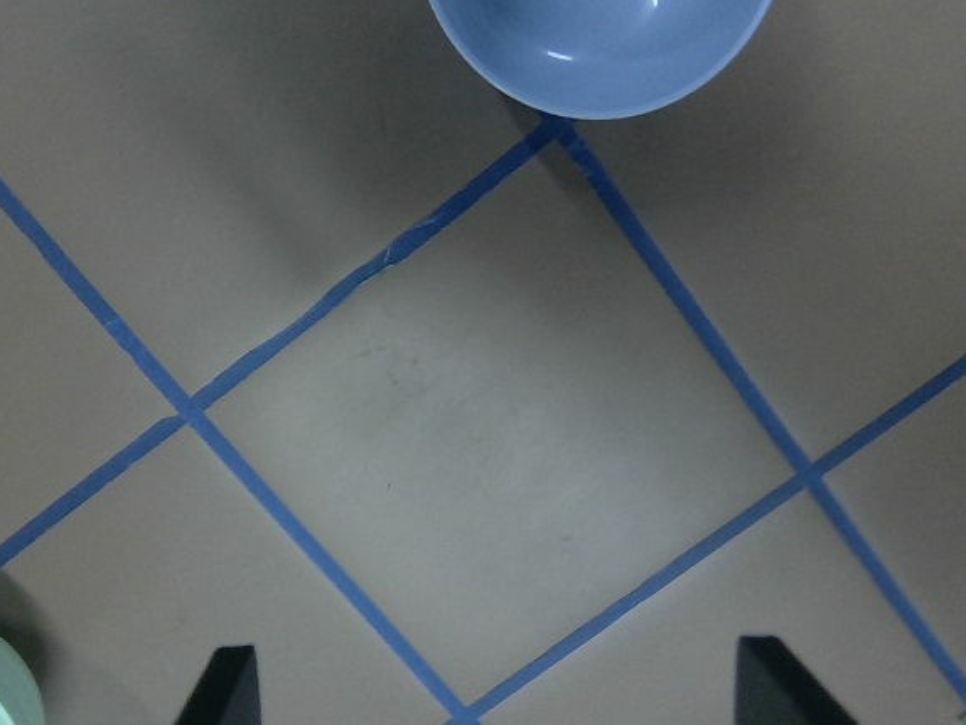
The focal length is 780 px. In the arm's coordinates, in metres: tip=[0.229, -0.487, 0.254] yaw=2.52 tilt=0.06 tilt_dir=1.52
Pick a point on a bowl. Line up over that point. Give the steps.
Bowl: pixel (601, 46)
Spot straight below the gripper: (442, 409)
Gap right in the image ≈ 0.078 m
Gap up in the image ≈ 0.176 m
Image right, in the arm's axes = (cos(yaw), sin(yaw)) = (cos(2.52), sin(2.52)) = (-0.813, 0.582)
Image up, in the arm's axes = (-sin(yaw), cos(yaw)) = (-0.582, -0.813)
Move = gap right × image right + gap up × image up = 0.078 × (-0.813, 0.582) + 0.176 × (-0.582, -0.813) = (-0.166, -0.098) m
Goal = tip + move = (0.229, -0.487) + (-0.166, -0.098) = (0.063, -0.585) m
Distance to move = √((-0.166)² + (-0.098)²) = 0.193 m
Lined up before the move (within 0.02 m)? 0.193 ≥ 0.02, so no
